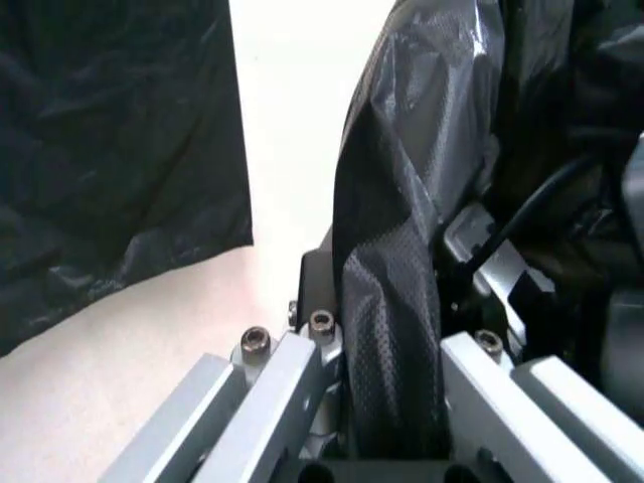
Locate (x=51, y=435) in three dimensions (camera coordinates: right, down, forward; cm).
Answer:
(-27.4, 14.7, 33.0)

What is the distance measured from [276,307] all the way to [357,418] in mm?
430

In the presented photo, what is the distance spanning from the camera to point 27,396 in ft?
1.01

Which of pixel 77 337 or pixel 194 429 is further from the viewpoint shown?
pixel 77 337

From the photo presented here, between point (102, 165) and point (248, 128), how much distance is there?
0.17 m

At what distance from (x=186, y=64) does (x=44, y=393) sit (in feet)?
0.91

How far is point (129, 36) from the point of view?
0.26m

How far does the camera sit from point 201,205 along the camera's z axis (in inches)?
13.24

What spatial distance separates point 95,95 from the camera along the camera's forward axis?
0.26 meters

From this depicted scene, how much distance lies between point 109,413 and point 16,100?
25.8cm

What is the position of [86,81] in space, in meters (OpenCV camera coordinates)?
(-0.185, -0.096, 0.255)

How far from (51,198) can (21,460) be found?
20.8 cm

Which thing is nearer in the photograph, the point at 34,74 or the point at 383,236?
the point at 383,236

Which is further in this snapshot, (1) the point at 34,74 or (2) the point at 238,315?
(2) the point at 238,315

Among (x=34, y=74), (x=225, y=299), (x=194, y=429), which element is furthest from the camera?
(x=225, y=299)

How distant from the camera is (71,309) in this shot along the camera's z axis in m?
0.29

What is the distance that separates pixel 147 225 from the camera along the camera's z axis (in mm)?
317

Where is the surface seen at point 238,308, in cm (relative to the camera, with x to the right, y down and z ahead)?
(-11.3, 6.9, 45.6)

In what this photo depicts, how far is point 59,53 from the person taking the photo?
24.1 centimetres

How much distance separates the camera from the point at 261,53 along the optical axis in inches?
15.18

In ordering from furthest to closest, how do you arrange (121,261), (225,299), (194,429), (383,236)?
(225,299) > (121,261) > (383,236) > (194,429)

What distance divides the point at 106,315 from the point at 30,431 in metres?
0.10

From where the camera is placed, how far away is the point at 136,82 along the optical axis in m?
0.27
